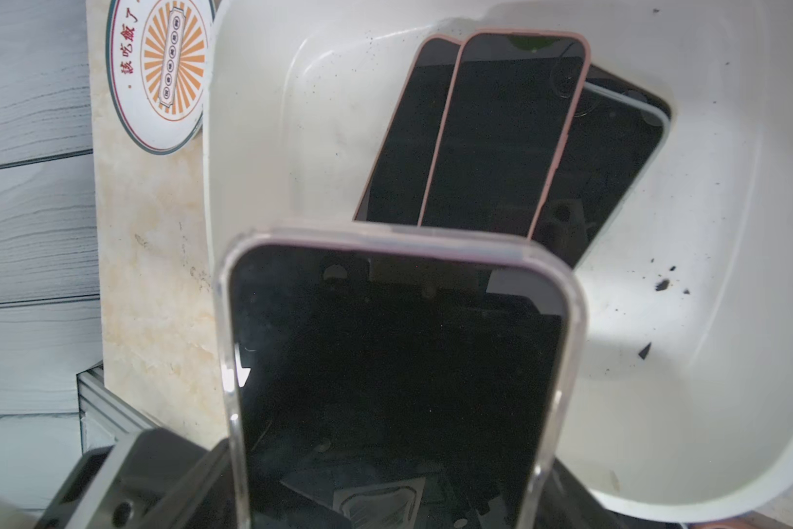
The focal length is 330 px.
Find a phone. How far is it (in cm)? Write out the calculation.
Location: (519, 75)
Opposite edges: (445, 116), (564, 146)
Size in pixels = √((564 − 445)² + (146 − 116)²) = 123 px
True size ≈ 7.0 cm
Distance = focal length × true size ÷ size in pixels = 330 × 7.0 ÷ 123 = 18.8 cm
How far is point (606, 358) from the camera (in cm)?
21.8
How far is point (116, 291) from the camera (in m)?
0.503
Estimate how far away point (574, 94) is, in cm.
18.0
